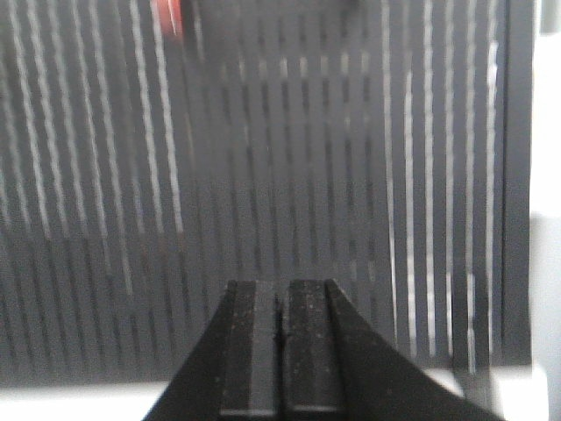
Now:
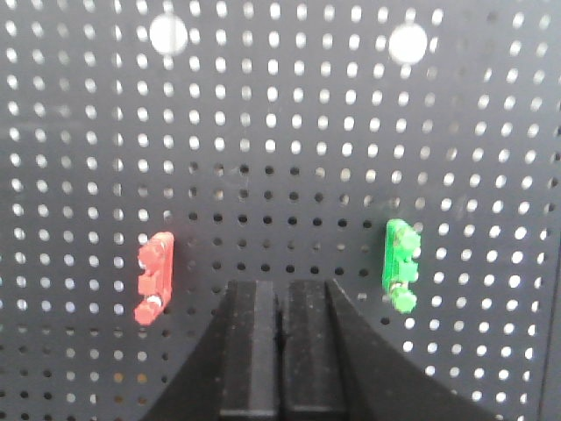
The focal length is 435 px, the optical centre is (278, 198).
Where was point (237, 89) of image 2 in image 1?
out of view
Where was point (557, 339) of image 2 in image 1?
[517, 62]
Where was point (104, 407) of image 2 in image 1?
[143, 167]
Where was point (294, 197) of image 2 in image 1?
out of view
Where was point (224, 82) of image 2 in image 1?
out of view
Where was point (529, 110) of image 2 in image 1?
out of view
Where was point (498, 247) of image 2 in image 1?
out of view
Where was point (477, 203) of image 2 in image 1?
out of view
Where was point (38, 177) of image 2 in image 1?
out of view
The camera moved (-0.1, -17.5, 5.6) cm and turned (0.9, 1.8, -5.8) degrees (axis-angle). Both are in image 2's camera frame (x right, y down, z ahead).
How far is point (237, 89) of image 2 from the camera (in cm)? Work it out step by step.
In image 1: out of view, so can't triangulate
Estimated depth ≈ 27.5 cm
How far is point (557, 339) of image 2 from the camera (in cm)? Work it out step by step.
In image 1: (517, 62)
Lens distortion: small
Without the rotation = (517, 62) rotated by (-0.9, -1.8, 5.8) degrees = (510, 95)
Parallax in y = 95 - 339 = -244 px
Pixels from centre = 95 - 198 = -103 px
Depth = (focal length * move down - pixels from centre * move ahead) / parallax = (435 * (-17.5) - (-103) * 5.6) / (-244) = (-7612.5 - (-576.8)) / (-244) = -7035.7 / (-244) = 28.8 cm
